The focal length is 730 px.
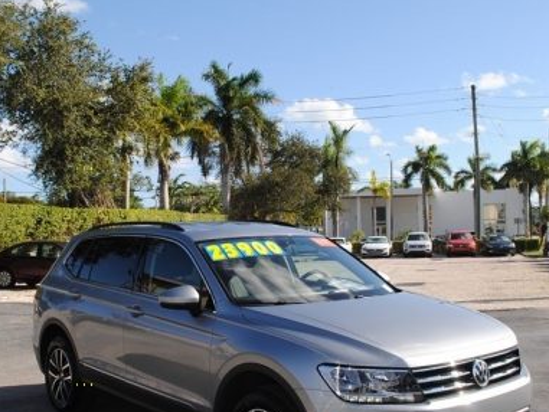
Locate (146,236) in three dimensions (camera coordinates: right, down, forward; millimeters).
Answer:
(-1050, 254, 5943)

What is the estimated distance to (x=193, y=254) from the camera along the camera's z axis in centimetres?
532

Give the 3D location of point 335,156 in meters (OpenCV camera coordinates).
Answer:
(5.01, -4.12, 61.09)

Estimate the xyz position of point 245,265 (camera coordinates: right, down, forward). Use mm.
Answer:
(-210, 434, 5287)

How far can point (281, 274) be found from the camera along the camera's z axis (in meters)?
5.33

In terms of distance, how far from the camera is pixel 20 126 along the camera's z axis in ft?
87.4

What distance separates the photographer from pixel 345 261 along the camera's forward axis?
5.90 metres

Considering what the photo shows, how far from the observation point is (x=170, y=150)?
42.5 m

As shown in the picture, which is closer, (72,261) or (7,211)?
(72,261)

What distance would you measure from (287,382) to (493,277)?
881 inches

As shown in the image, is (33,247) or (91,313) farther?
(33,247)

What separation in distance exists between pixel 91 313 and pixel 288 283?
75.7 inches

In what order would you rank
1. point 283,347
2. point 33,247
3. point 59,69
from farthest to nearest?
point 59,69 → point 33,247 → point 283,347

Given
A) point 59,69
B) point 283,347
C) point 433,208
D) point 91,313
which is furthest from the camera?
point 433,208

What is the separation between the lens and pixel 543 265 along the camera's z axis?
33.1 m

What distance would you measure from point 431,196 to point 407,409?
2783 inches

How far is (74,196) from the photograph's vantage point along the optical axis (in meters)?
30.7

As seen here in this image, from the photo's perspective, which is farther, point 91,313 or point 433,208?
point 433,208

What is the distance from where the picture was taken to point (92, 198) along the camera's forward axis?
31.7 m

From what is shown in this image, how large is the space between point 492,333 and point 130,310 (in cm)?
270

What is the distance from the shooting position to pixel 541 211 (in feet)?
201

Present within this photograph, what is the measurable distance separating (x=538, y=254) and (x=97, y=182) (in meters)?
33.1

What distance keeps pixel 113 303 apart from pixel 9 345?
569cm
